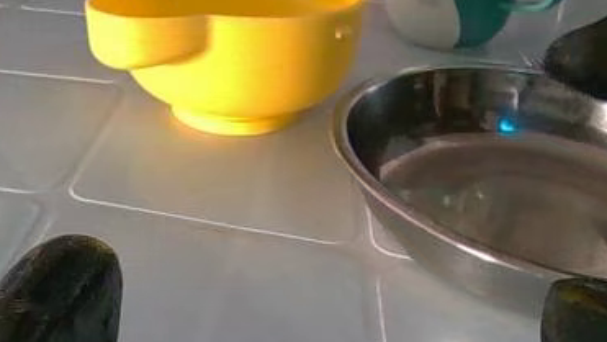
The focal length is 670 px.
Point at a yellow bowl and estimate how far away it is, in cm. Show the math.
Position in the image: (241, 41)
Endpoints: (90, 44), (357, 44)
Size in the image = 357 − 90 = 267 px
Real size ≈ 10.3 cm
Depth = focal length × real size ÷ size in the image = 670 × 10.3 ÷ 267 = 25.8 cm
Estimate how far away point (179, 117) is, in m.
0.292
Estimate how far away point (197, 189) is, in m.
0.245
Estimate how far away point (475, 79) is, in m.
0.281
